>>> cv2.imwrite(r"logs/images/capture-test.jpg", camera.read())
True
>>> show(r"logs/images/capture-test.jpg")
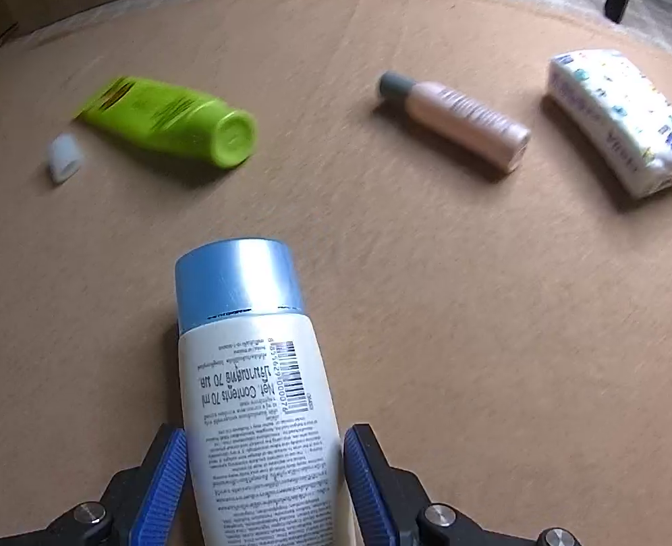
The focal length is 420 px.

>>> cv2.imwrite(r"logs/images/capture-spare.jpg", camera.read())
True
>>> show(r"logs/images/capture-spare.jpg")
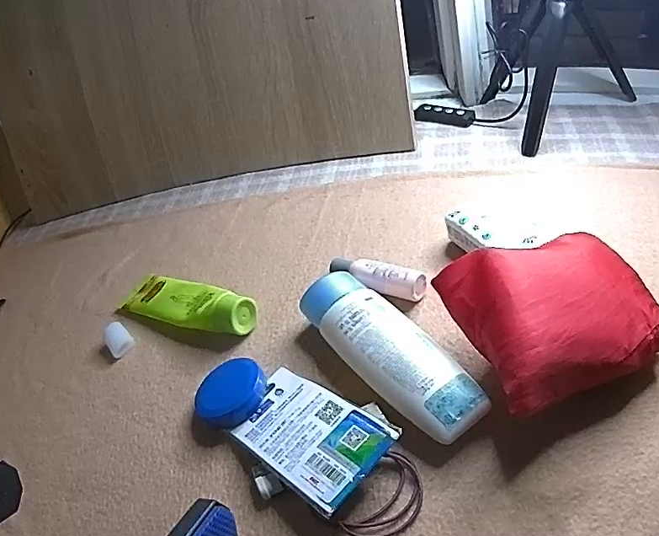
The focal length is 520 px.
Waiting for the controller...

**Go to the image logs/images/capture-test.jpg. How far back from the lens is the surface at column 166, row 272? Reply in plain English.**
The distance from the camera to the surface at column 166, row 272 comes out to 16.9 cm.

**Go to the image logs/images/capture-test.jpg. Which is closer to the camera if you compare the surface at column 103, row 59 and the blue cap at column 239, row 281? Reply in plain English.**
Comparing how far the surface at column 103, row 59 and the blue cap at column 239, row 281 are from the camera, the nearer is the blue cap at column 239, row 281.

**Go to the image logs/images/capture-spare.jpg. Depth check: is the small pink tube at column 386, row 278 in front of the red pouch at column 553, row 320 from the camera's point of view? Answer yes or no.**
no

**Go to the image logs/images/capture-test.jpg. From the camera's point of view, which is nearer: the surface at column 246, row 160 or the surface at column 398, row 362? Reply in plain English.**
Of the surface at column 246, row 160 and the surface at column 398, row 362, the camera is closer to the surface at column 398, row 362.

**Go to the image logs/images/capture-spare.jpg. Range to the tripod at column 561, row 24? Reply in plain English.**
The tripod at column 561, row 24 lies at roughly 41.4 cm from the camera.

